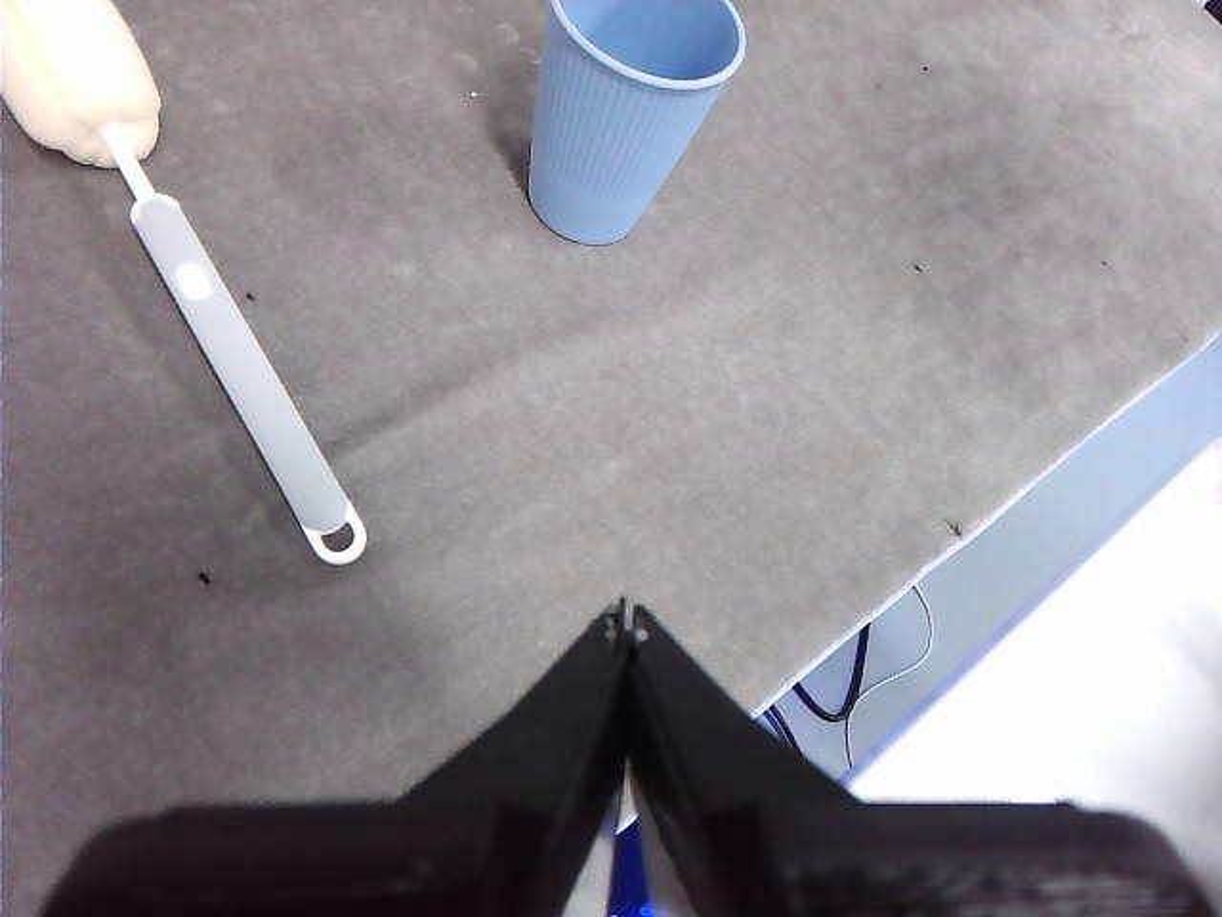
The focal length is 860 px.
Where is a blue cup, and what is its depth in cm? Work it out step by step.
Position in the image: (592, 144)
Edges: (534, 111), (698, 126)
Size in pixels = √((698 − 534)² + (126 − 111)²) = 165 px
Physical size ≈ 7.0 cm
Depth = focal length × physical size ÷ size in pixels = 860 × 7.0 ÷ 165 = 36.5 cm
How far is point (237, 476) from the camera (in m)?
0.32
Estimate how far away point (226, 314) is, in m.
0.33
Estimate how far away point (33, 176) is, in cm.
35.7
